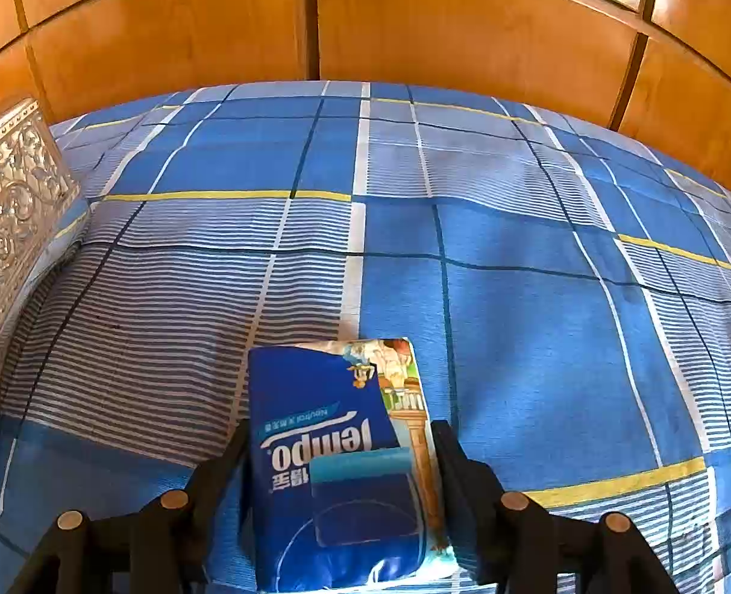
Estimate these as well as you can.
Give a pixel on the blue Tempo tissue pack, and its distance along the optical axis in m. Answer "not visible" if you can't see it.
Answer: 334,464, 0.085 metres
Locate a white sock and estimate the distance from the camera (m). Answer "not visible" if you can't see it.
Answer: not visible
